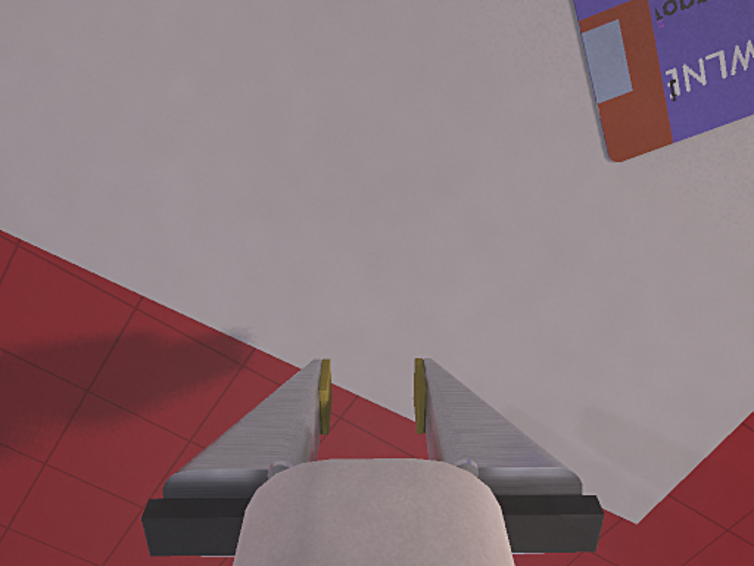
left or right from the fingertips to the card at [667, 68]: right
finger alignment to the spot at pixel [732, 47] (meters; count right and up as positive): (0.098, 0.081)
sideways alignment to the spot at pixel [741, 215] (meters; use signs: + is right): 0.113
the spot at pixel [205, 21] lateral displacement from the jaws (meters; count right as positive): -0.044
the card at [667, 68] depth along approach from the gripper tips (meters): 0.038
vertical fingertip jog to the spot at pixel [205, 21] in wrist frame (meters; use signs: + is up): 0.087
